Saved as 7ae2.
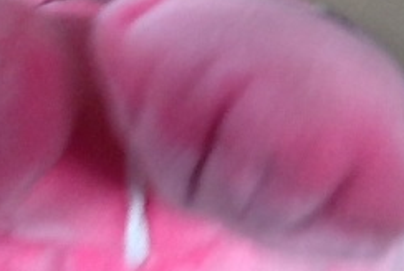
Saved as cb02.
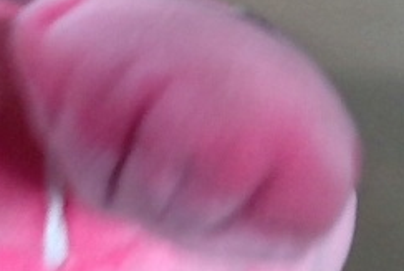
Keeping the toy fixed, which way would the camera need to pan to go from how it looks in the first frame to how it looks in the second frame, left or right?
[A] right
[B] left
[A] right
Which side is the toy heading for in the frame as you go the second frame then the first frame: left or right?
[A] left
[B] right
[B] right
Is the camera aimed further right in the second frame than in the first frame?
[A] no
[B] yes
[B] yes
